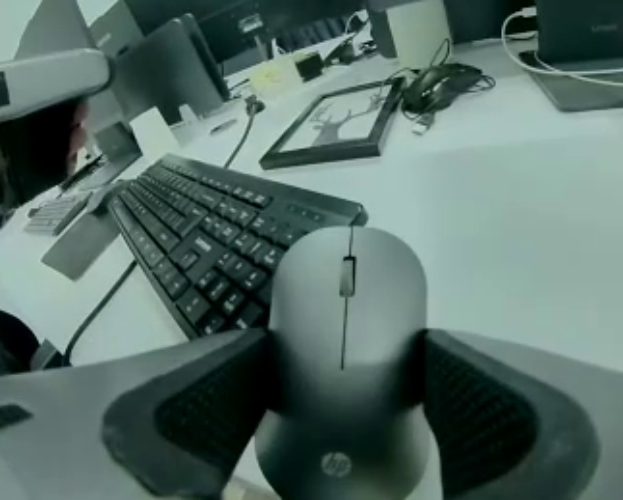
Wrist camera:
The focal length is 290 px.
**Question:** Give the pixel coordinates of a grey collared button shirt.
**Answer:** not visible

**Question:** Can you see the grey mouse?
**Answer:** yes

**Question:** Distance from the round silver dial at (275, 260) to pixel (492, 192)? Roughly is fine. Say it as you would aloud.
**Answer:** not visible

